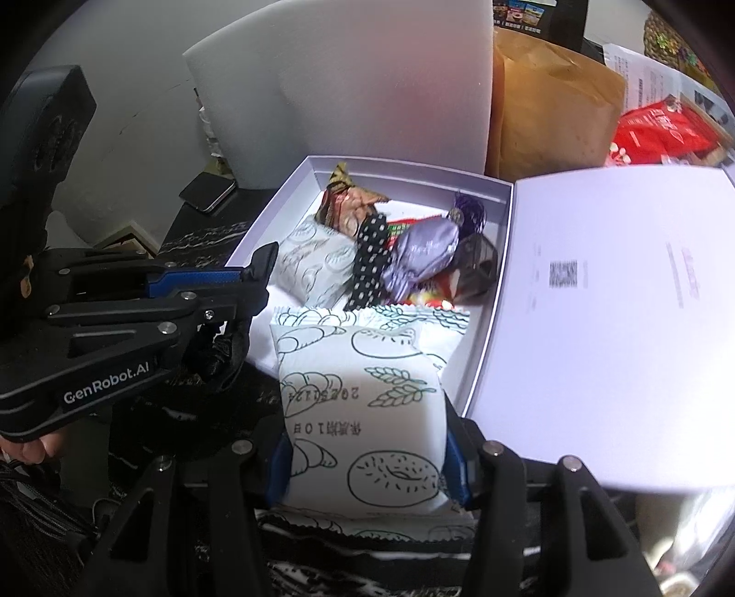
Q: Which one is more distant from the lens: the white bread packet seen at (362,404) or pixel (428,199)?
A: pixel (428,199)
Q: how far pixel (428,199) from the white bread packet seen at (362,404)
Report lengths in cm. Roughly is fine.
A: 25 cm
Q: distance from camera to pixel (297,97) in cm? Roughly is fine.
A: 21 cm
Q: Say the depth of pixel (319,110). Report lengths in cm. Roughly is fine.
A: 23 cm
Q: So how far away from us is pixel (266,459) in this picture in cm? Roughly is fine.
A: 7 cm
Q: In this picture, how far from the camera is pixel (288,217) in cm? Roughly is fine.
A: 28 cm
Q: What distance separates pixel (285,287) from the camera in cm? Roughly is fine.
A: 25 cm
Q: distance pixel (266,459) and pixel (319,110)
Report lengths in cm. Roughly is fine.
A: 29 cm
